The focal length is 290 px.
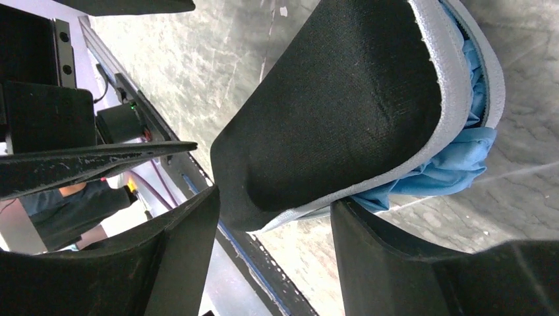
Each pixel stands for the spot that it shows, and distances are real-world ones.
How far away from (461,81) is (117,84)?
0.60 metres

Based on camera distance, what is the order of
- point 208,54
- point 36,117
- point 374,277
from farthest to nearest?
1. point 208,54
2. point 36,117
3. point 374,277

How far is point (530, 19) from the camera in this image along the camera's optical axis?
0.10m

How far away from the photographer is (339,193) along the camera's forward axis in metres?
0.12

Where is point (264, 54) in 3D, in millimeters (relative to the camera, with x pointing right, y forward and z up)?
(-15, 209, 74)

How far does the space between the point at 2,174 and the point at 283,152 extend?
12.7cm

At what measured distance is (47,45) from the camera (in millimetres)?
179

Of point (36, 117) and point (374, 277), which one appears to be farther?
point (36, 117)

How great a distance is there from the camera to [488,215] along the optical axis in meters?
0.13

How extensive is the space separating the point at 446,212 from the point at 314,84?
0.10 metres

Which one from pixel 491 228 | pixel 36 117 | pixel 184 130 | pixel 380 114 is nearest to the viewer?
pixel 380 114

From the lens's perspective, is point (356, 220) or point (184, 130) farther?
point (184, 130)

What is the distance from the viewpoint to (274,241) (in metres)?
0.32

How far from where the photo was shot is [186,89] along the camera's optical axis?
33.5 cm

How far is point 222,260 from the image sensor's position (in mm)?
491

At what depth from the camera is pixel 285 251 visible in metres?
0.31

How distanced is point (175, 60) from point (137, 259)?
0.31 meters

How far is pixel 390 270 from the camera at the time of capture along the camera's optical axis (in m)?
0.06

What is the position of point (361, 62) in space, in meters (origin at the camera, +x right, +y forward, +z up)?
(0.025, 0.094, 0.031)

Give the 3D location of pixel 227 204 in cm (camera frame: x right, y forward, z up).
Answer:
(-3.9, 19.3, -3.2)

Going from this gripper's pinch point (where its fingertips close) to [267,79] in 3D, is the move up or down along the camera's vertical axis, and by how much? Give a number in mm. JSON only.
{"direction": "up", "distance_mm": 56}

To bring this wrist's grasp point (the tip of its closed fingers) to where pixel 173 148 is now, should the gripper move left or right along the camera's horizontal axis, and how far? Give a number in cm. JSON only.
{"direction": "left", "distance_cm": 5.8}

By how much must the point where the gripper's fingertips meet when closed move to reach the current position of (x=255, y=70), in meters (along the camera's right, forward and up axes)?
(-0.017, 0.075, 0.086)

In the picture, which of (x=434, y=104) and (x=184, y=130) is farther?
(x=184, y=130)

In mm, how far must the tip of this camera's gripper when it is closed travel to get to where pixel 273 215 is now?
13

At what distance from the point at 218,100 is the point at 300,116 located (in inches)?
7.28

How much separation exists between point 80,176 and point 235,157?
0.264 feet
